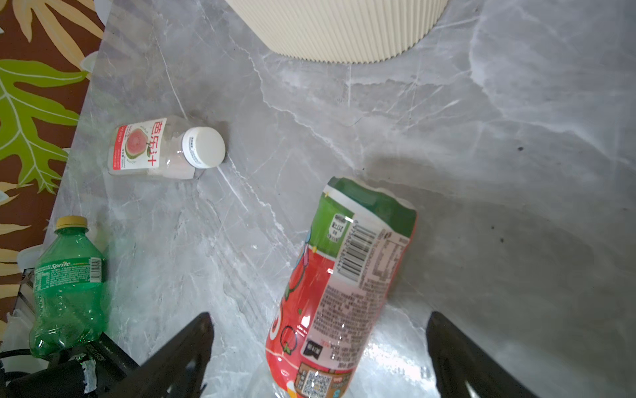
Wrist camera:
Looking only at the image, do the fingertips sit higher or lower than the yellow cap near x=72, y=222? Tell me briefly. In the image, the fingertips appear lower than the yellow cap near x=72, y=222.
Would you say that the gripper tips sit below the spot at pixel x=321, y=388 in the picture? No.
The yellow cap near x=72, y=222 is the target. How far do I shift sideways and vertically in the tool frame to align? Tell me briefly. The gripper should go 34.2cm to the left and 7.8cm down.
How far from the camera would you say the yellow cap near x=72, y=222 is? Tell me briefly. 30.9cm or so.
